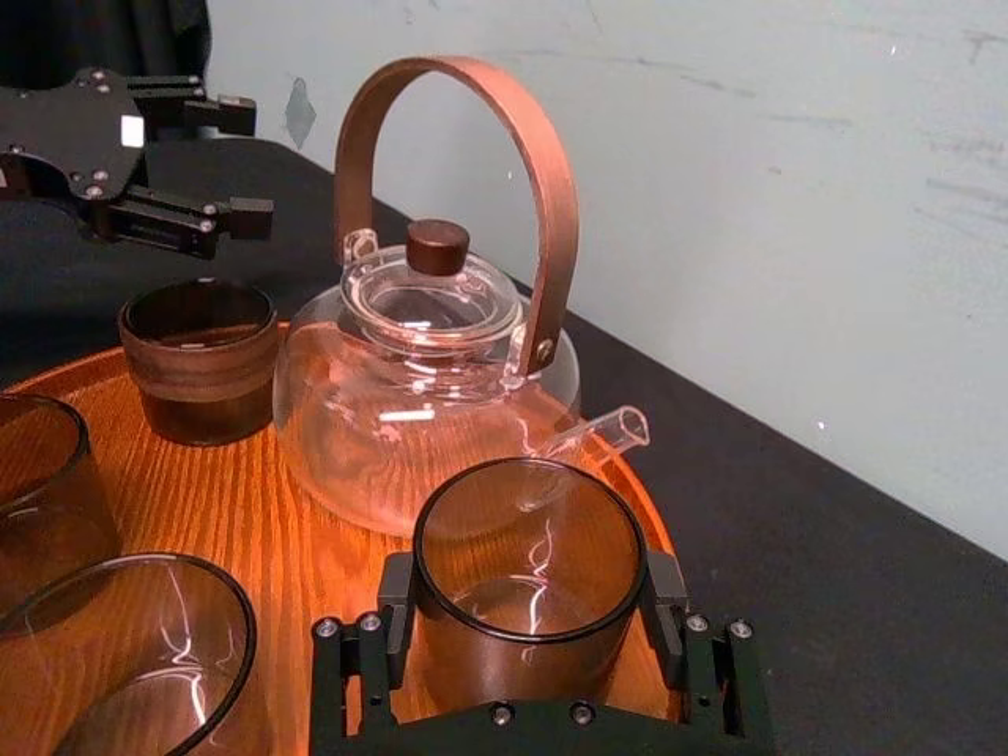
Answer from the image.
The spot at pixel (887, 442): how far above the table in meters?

It's 0.023m up.

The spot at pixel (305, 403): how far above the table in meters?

It's 0.057m up.

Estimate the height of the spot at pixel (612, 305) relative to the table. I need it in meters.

It's 0.017m up.

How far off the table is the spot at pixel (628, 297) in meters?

It's 0.029m up.

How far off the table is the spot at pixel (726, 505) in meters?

It's 0.000m up.

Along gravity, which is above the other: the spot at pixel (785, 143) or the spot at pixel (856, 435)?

It's the spot at pixel (785, 143).

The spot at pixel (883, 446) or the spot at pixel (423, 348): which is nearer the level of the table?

The spot at pixel (883, 446) is lower.

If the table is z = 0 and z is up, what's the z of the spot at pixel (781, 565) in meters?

It's 0.000m up.

